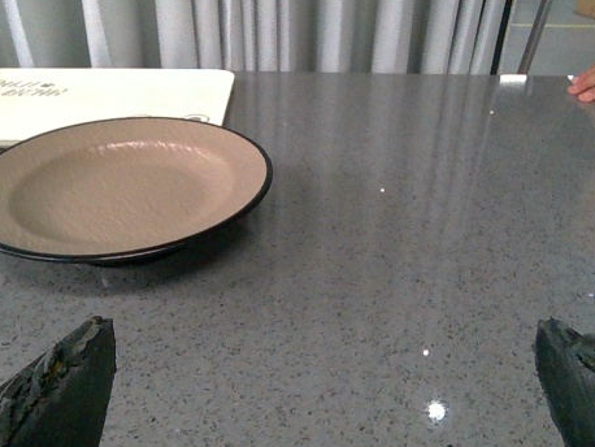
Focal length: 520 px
How far does the grey counter @ 435,411 lie from the point of view of this shot? Report lengths in millimeters. Leave out the unit.

265

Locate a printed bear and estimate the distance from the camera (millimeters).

not in this picture

